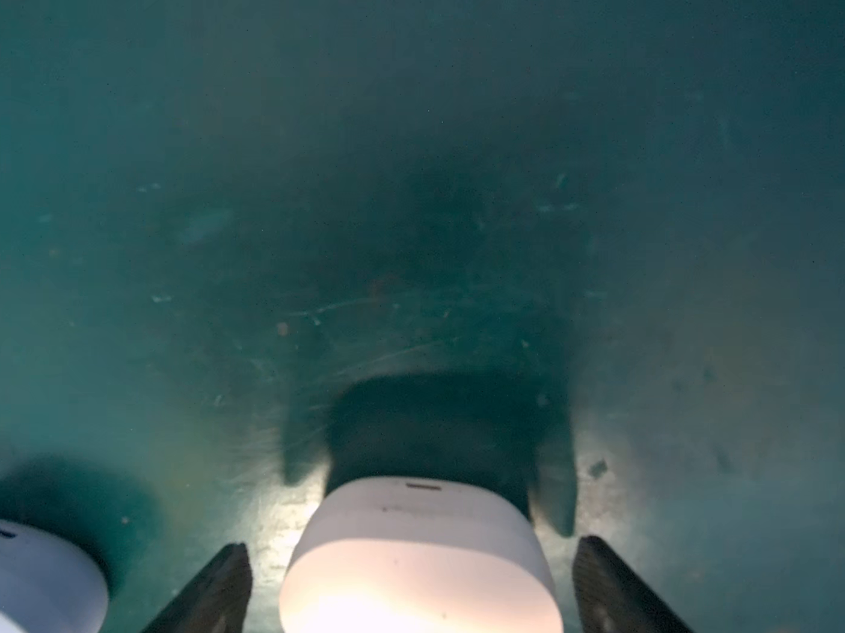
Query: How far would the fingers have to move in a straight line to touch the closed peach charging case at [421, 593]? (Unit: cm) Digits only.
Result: 1.4
